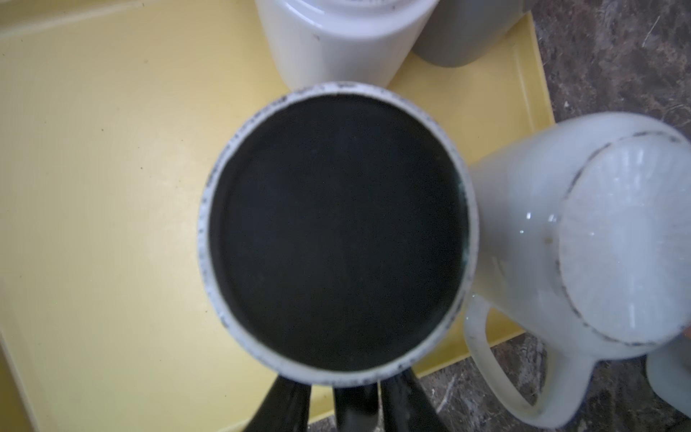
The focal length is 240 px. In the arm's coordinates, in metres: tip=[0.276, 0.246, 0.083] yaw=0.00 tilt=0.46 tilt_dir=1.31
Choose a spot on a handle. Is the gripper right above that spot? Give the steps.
Handle: at (353, 411)
Spot straight below the gripper: (342, 351)
Gap right in the picture ≈ 0.000 m
Gap up in the picture ≈ -0.003 m
Picture right, in the arm's axes = (cos(yaw), sin(yaw)) = (cos(0.00), sin(0.00)) = (1.000, 0.000)
Picture up, in the arm's axes = (-sin(yaw), cos(yaw)) = (0.000, 1.000)
Move = gap right × picture right + gap up × picture up = 0.000 × (1.000, 0.000) + (-0.003) × (0.000, 1.000) = (0.000, -0.003) m
New position = tip + move = (0.276, 0.246) + (0.000, -0.003) = (0.276, 0.243) m
Length of the move = √(0.000² + (-0.003)²) = 0.003 m
Lined up (within 0.02 m)? 0.003 < 0.02, so yes
